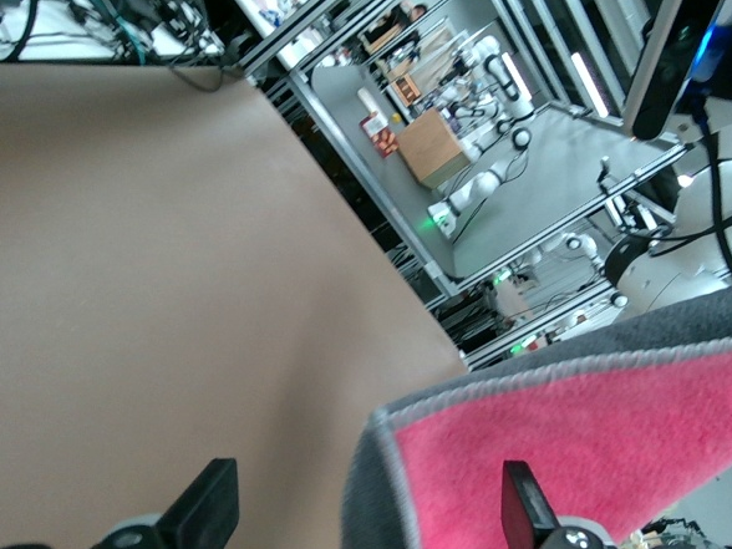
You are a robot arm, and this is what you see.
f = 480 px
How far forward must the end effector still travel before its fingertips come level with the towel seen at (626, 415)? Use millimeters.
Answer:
37 mm
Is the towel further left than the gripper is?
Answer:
no
